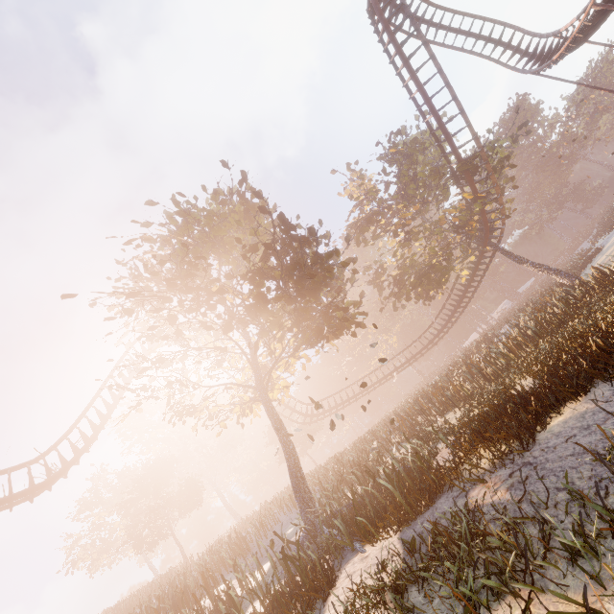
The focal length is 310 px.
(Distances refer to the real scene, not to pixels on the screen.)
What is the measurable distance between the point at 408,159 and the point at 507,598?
2825cm

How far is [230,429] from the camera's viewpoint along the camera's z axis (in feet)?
163

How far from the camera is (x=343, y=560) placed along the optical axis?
6.91 m

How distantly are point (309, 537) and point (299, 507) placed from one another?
0.91 meters

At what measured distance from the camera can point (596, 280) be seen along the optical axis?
655 inches

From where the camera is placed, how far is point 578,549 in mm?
2746

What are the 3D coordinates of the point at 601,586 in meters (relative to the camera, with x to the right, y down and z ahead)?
(2.17, 2.07, 2.27)

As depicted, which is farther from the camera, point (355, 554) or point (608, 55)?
point (608, 55)

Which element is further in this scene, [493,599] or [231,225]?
[231,225]

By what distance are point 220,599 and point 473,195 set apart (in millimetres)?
25080

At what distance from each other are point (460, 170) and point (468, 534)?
72.7ft

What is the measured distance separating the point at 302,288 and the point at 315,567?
25.0ft

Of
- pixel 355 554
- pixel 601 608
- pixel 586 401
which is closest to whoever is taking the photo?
pixel 601 608

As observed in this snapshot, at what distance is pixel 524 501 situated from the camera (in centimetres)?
400

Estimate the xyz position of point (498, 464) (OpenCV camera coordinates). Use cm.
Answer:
(351, 289, 562)

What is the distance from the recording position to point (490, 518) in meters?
4.23

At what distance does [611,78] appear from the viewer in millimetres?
59250

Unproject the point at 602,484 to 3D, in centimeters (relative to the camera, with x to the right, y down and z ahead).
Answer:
(310, 187, 322)

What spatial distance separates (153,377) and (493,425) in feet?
33.7

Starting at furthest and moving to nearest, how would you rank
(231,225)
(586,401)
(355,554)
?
(231,225)
(355,554)
(586,401)

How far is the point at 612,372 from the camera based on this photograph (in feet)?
17.1

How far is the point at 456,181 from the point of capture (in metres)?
22.0

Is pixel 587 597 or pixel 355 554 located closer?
pixel 587 597
